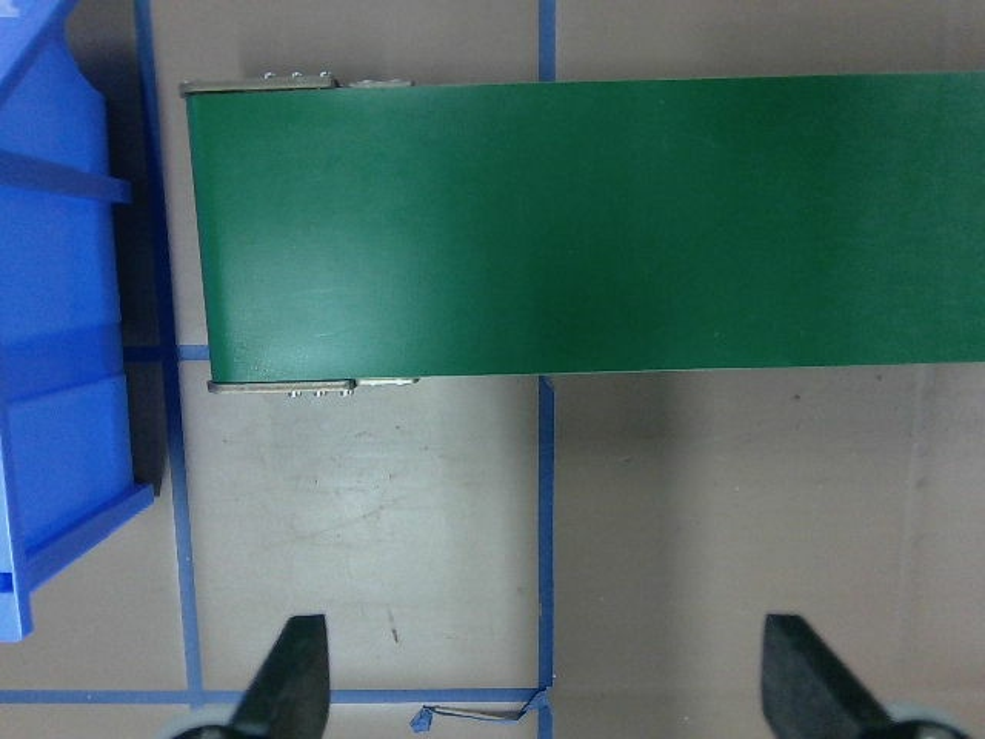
Q1. Test item: indicate whether the blue bin at (x=70, y=491) is located left or right of the gripper.
A1. left

Q2. What forward advance puts the fingertips level with the blue bin at (x=70, y=491)?
A2. 0.225 m

